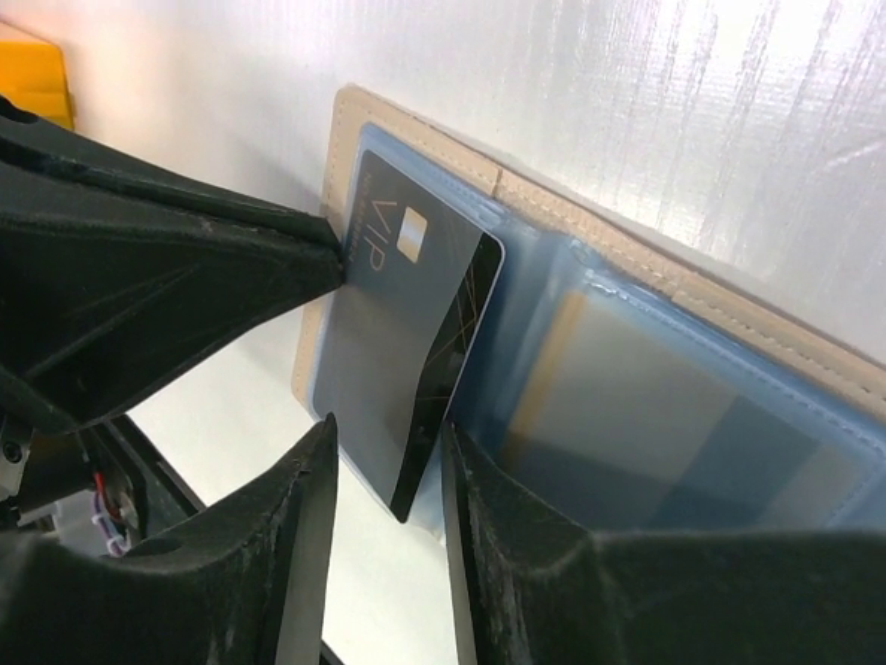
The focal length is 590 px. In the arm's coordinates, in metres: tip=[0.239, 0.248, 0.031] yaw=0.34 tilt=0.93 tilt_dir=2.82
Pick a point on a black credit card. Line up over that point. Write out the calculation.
Black credit card: pixel (424, 266)
Where the gripper would land: (410, 425)
Offset right in the picture ≈ 0.005 m
Offset up in the picture ≈ 0.043 m
Picture right, in the arm's axes = (cos(yaw), sin(yaw)) = (cos(0.34), sin(0.34)) = (0.943, 0.333)
Picture up, in the arm's axes = (-sin(yaw), cos(yaw)) = (-0.333, 0.943)
Move = offset right * picture right + offset up * picture up = 0.005 * (0.943, 0.333) + 0.043 * (-0.333, 0.943) = (-0.010, 0.042) m
New position = tip + move = (0.239, 0.248) + (-0.010, 0.042) = (0.229, 0.290) m
Length of the move = sqrt((-0.010)^2 + 0.042^2) = 0.043 m
Lined up already (within 0.02 m)? 0.043 >= 0.02, so no
